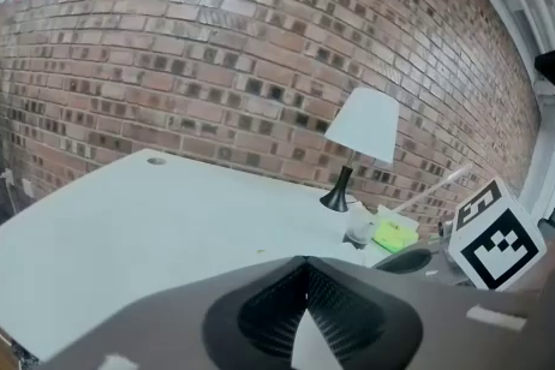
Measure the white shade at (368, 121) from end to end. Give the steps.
True size ≈ 16.0 cm
Endpoints: (342, 110), (396, 133)
Size in pixels = √((396 - 342)² + (133 - 110)²) = 59 px
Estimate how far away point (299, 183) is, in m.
0.691
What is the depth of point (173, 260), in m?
0.197
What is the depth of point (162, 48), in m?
0.434
